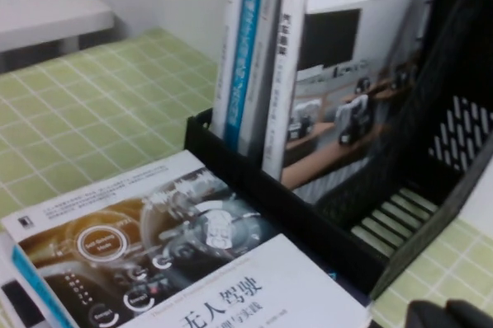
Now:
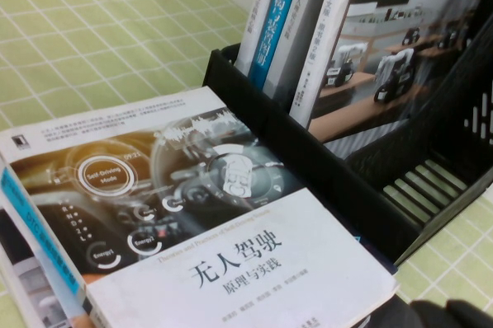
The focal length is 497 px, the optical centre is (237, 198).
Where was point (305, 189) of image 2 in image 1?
[281, 234]
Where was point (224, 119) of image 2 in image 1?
[203, 178]
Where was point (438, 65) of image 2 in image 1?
[394, 104]
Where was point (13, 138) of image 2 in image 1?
[19, 219]
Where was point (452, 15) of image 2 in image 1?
[399, 59]
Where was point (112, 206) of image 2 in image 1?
[109, 270]
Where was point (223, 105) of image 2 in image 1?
[202, 166]
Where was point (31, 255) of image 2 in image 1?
[43, 319]
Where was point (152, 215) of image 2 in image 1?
[144, 274]
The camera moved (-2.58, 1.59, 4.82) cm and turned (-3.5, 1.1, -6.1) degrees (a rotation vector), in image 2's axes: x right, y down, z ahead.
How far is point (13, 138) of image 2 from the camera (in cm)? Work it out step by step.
In image 1: (19, 219)
Lens distortion: small
Corrected for the turn = (19, 219) rotated by (3.5, -1.1, 6.1) degrees = (8, 165)
Disparity in y = 165 - 138 = 27 px
Pixels from centre = 165 - 198 = -33 px
Depth = (focal length · move down - pixels from centre · move ahead) / disparity = (497 · 1.59 - (-33) · 4.82) / 27 = (790.23 - (-159.06)) / 27 = 949.29 / 27 = 35.2 cm
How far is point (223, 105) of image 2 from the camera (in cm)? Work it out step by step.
In image 1: (202, 166)
Lens distortion: small
Corrected for the turn = (202, 166) rotated by (3.5, -1.1, 6.1) degrees = (197, 131)
Disparity in x = 197 - 223 = -26 px
Pixels from centre = 197 - 237 = -40 px
Depth = (focal length · move right - pixels from centre · move ahead) / disparity = (497 · (-2.58) - (-40) · 4.82) / (-26) = (-1282.26 - (-192.8)) / (-26) = -1089.46 / (-26) = 41.9 cm
